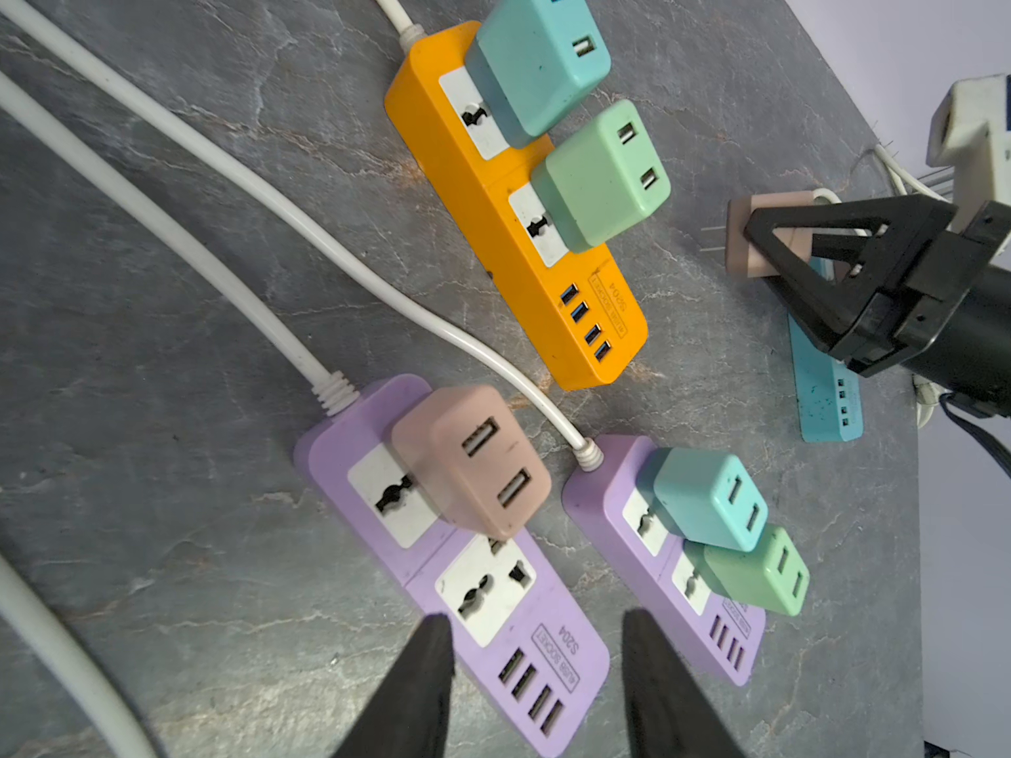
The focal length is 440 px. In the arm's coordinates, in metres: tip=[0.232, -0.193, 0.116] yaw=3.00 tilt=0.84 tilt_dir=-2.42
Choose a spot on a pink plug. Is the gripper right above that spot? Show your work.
Pink plug: pixel (470, 464)
Where the gripper would land: (397, 569)
Offset right in the picture ≈ 0.002 m
Offset up in the picture ≈ 0.035 m
Picture right, in the arm's axes = (cos(yaw), sin(yaw)) = (cos(3.00), sin(3.00)) = (-0.990, 0.141)
Picture up, in the arm's axes = (-sin(yaw), cos(yaw)) = (-0.141, -0.990)
Move = offset right × picture right + offset up × picture up = 0.002 × (-0.990, 0.141) + 0.035 × (-0.141, -0.990) = (-0.007, -0.034) m
Goal = tip + move = (0.232, -0.193) + (-0.007, -0.034) = (0.225, -0.227) m
Distance to move = √((-0.007)² + (-0.034)²) = 0.035 m
Lined up (within 0.02 m)? 0.035 ≥ 0.02, so no
